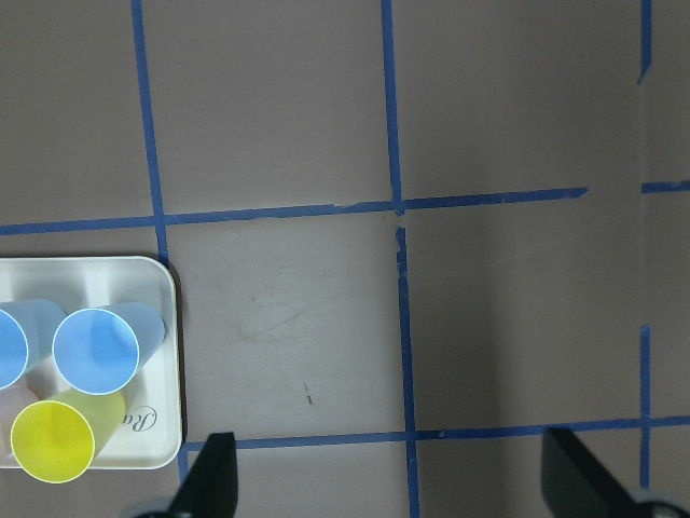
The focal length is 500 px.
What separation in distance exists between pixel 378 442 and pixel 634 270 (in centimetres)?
30.9

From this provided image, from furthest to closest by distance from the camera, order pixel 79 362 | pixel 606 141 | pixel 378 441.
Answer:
pixel 378 441, pixel 606 141, pixel 79 362

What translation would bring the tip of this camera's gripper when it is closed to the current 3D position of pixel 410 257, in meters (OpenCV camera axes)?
(0.048, -0.059, 0.332)

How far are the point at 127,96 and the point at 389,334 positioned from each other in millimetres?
345

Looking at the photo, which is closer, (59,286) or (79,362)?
(79,362)

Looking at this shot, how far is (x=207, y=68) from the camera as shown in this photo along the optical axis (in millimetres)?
476

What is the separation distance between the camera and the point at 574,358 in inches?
19.77

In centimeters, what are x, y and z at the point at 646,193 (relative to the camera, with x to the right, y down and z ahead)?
(28.8, -6.3, 48.3)

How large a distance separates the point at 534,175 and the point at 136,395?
457 mm

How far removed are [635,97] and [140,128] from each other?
475 mm

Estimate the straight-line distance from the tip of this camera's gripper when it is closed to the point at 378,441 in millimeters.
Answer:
379

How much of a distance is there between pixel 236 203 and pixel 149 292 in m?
0.127

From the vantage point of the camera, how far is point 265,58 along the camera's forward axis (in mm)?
474

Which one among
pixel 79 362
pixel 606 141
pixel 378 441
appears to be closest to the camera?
pixel 79 362

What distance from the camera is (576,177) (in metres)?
0.482

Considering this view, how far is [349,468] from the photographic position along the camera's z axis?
519mm

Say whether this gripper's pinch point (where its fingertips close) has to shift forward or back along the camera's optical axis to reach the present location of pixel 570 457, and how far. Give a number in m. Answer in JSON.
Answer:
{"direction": "back", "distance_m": 0.034}

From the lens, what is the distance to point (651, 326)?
19.59 inches

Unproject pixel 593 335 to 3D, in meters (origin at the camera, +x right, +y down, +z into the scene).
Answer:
(0.244, 0.077, 0.499)

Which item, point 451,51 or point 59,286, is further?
point 59,286

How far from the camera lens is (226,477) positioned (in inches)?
5.28

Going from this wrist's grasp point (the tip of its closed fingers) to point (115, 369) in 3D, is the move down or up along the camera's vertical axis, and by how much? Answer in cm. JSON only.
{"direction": "down", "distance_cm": 4.5}

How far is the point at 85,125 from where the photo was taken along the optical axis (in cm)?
48.4

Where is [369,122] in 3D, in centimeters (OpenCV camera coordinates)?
(1.9, -13.0, 47.9)

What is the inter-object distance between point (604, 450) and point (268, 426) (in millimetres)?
346

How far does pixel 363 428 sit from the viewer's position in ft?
1.687
